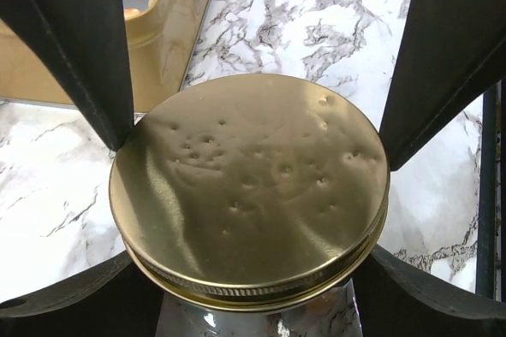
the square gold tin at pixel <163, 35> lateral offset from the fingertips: Left by 5 centimeters.
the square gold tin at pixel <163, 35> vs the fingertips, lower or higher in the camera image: Higher.
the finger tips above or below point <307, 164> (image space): Below.
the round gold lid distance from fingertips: 6 centimeters.
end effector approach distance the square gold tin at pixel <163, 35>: 9 centimeters.
